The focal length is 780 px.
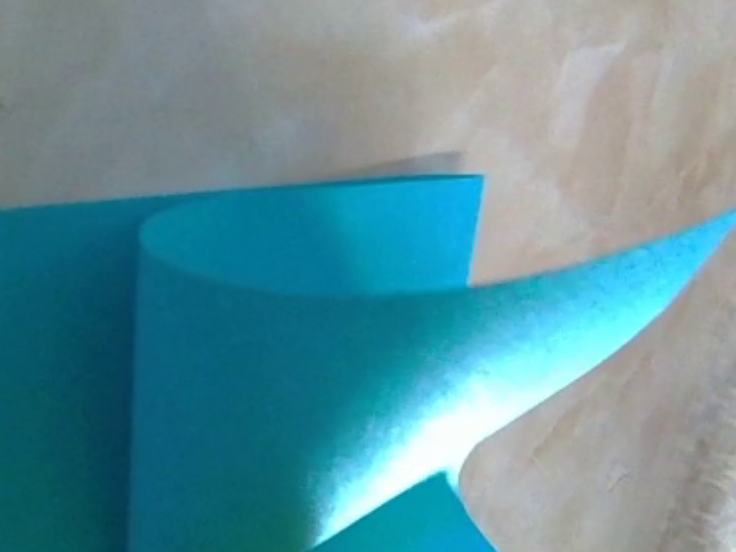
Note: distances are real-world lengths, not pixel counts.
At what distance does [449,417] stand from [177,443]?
0.126 feet

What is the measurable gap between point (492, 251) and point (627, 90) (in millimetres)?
43

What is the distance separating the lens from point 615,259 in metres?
0.142

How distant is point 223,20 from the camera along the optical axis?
0.210ft

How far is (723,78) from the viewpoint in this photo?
6.77 inches

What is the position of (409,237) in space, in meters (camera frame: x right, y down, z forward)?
(0.004, -0.004, 0.088)

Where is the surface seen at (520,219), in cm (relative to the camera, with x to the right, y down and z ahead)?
(2.1, -0.8, 11.4)

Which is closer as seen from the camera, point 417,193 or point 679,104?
point 417,193

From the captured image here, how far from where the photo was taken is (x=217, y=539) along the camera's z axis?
72 mm

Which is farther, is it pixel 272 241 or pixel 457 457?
pixel 457 457

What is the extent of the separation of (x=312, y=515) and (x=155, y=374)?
2.6 cm

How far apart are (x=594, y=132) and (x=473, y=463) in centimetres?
5.4

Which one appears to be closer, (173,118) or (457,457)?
(173,118)

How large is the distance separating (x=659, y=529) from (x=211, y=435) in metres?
0.208

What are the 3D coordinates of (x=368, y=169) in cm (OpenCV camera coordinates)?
(0.0, -1.1, 8.3)

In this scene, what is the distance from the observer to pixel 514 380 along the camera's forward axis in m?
0.106

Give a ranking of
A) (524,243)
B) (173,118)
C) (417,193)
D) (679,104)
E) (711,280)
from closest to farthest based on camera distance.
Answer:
(173,118) → (417,193) → (524,243) → (679,104) → (711,280)

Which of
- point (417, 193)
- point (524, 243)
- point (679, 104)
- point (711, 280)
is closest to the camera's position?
point (417, 193)

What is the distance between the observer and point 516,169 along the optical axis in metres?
0.110

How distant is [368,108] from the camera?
0.266ft

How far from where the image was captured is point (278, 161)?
7.3 cm

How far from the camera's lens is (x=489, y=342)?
9.8cm
